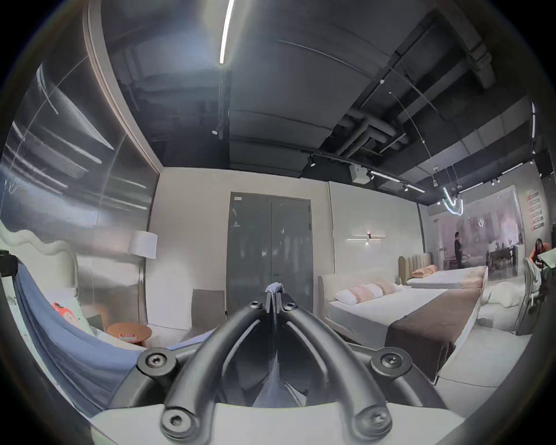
Q1. In this picture, how far from the camera is the spot at 269,220?
[A] 4.70 metres
[B] 8.07 metres
[C] 2.74 metres
A1. C

Q2. What distance is there between the spot at 255,158 and the spot at 269,220?
[A] 1.87 metres
[B] 1.05 metres
A2. B

Q3. Can you tell how far the spot at 411,210 is from the camera?
[A] 2.23 metres
[B] 3.88 metres
A3. B

Q4. Along the viewing direction, how far away is the spot at 255,158?
[A] 2.53 metres
[B] 1.24 metres
[C] 0.29 metres
[D] 0.60 metres
A4. A

Q5. How far is the spot at 220,118 away from the spot at 187,212?
[A] 3.26 metres
[B] 1.56 metres
[C] 6.79 metres
[D] 14.15 metres
A5. B

Q6. Estimate depth: the spot at 401,230.
[A] 7.60 metres
[B] 3.54 metres
A6. B

